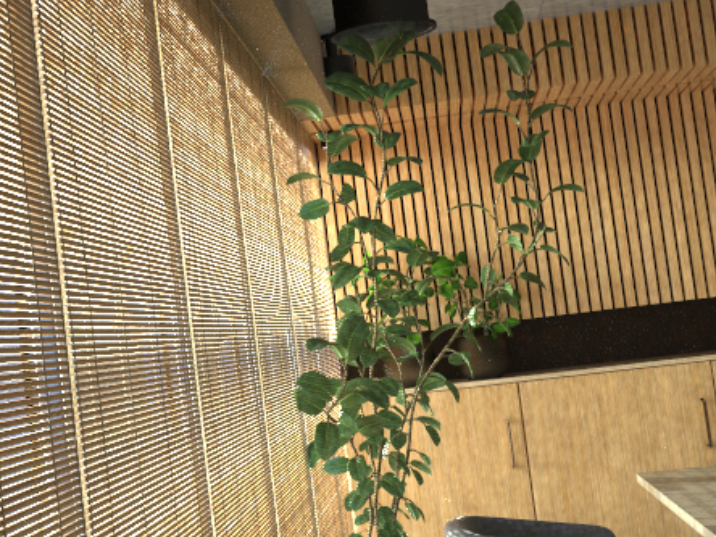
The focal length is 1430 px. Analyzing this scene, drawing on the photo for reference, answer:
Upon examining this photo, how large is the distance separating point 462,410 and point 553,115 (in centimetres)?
222

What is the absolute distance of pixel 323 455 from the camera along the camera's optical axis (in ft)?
22.9

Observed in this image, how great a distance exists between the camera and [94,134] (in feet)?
11.4

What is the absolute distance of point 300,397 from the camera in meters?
7.12

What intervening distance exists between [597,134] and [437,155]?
1119 mm

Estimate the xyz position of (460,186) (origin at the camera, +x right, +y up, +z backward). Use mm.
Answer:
(719, 585, -10185)

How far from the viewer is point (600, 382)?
31.1 feet

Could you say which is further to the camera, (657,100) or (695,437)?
(657,100)

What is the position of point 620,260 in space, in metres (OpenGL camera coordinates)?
(1.82, 0.06, -10.13)

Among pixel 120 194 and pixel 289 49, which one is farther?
pixel 289 49

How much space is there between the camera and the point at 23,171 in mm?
2805

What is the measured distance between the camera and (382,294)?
8.56 metres

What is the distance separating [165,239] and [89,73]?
0.84m

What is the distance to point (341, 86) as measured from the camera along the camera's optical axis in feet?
22.8

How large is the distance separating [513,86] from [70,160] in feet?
20.2

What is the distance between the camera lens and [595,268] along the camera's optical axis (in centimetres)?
1030

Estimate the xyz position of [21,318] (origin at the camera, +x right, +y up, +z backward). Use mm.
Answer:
(-642, -96, -2700)

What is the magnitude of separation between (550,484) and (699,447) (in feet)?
3.19

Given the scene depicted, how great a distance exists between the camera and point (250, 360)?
5671 millimetres

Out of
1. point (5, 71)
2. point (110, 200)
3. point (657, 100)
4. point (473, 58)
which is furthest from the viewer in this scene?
point (657, 100)

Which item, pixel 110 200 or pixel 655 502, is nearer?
pixel 110 200

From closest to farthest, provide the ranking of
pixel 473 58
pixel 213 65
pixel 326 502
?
pixel 213 65
pixel 326 502
pixel 473 58

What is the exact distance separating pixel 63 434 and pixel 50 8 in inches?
38.4
